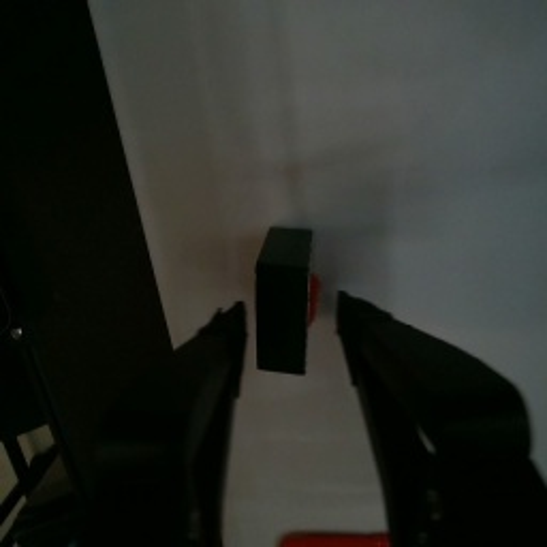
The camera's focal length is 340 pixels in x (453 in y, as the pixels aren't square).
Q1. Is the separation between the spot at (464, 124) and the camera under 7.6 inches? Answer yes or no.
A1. Yes

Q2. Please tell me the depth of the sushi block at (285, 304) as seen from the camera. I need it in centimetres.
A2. That's 14.2 centimetres.

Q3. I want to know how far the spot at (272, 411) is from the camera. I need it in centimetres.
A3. 20.5 centimetres.

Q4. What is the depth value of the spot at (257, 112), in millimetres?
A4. Roughly 155 millimetres from the viewpoint.

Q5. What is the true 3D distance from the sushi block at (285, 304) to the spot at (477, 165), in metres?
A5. Close to 0.097 metres.

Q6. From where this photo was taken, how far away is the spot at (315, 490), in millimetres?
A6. Maybe 219 millimetres.

